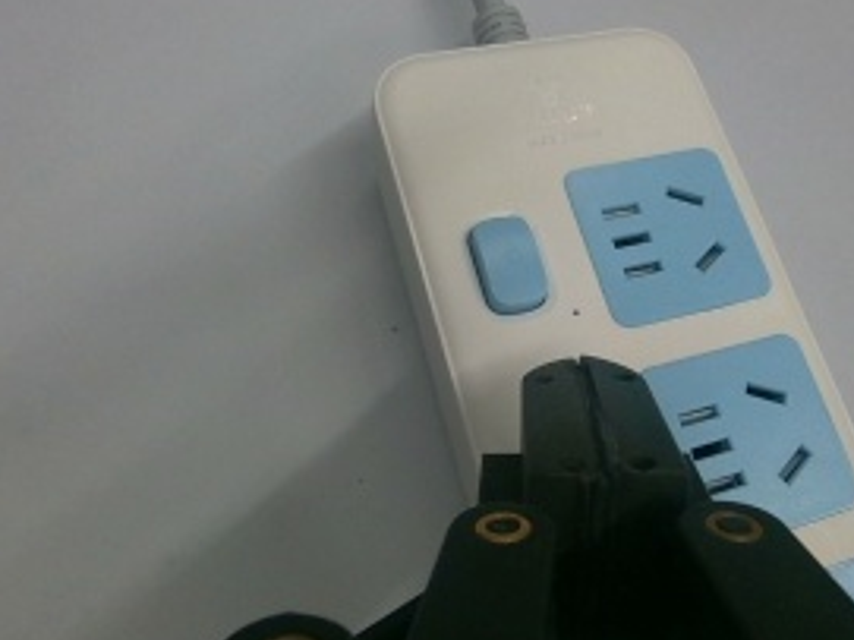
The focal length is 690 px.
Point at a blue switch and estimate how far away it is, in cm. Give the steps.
Location: (502, 241)
Edge pixels: (494, 217), (523, 311)
Apparent size = √((523 − 494)² + (311 − 217)²) = 98 px
Actual size ≈ 1.9 cm
Depth = focal length × actual size / apparent size = 690 × 1.9 / 98 = 13.4 cm
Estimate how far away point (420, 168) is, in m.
0.130
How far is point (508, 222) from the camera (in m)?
0.128
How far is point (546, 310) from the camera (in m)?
0.126
